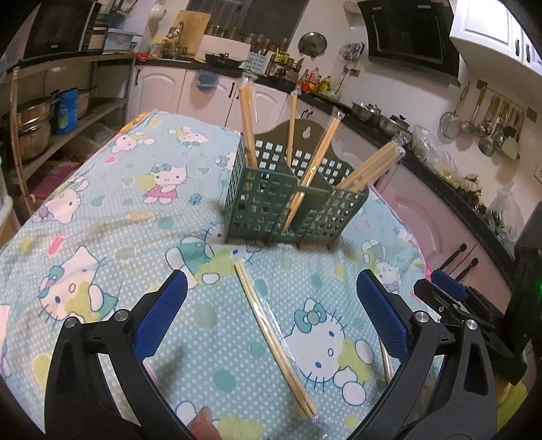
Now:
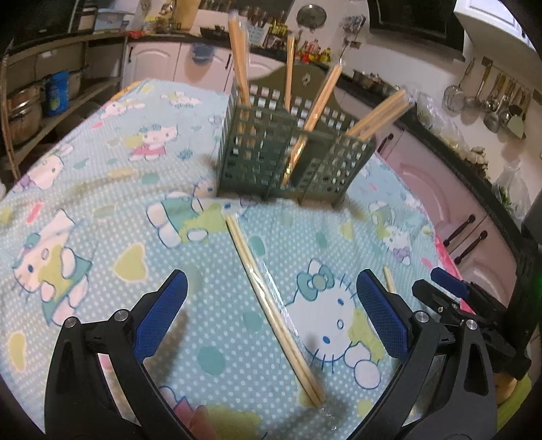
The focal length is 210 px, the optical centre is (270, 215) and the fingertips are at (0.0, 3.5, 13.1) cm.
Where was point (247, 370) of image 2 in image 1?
[253, 388]
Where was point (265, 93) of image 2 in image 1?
[269, 147]
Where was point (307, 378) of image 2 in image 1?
[302, 395]
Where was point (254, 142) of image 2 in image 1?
[259, 197]
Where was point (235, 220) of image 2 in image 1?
[242, 264]
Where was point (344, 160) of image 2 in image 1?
[338, 209]
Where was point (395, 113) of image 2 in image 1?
[386, 163]
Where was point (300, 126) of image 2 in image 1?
[300, 176]
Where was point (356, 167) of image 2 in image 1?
[350, 214]
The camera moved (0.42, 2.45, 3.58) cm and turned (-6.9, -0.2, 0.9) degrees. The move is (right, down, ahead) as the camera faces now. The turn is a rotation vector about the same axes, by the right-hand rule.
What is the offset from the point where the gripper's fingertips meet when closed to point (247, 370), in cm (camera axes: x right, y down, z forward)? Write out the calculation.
Same point in image 1: (253, 388)
Lens distortion: too large to triangulate
Depth ≈ 11.8 cm
Right of the camera ≈ -1.6 cm
Down from the camera ≈ 10.9 cm
From the fingertips = (right, down, depth) − fingertips = (-1.6, 10.9, 11.8) − (0.0, 3.5, 13.1) = (-1.6, 7.4, -1.3) cm
Would closing now pinch that exact spot? no
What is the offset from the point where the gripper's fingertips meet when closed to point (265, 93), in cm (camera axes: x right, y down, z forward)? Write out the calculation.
Same point in image 1: (269, 147)
Lens distortion: too large to triangulate
Depth ≈ 22.3 cm
Right of the camera ≈ -0.6 cm
Down from the camera ≈ -14.9 cm
From the fingertips = (right, down, depth) − fingertips = (-0.6, -14.9, 22.3) − (0.0, 3.5, 13.1) = (-0.6, -18.4, 9.2) cm
Would closing now pinch that exact spot? no
